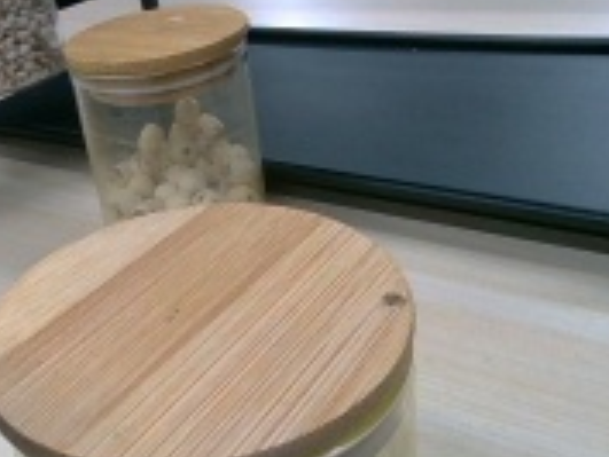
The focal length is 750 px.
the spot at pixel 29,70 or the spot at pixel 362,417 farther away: the spot at pixel 29,70
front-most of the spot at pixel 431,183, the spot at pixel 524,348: the spot at pixel 524,348
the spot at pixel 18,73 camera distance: 35.5 centimeters
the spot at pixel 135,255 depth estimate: 14.6 centimeters
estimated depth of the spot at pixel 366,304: 13.0 centimeters
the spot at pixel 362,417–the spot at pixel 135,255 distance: 5.7 centimeters
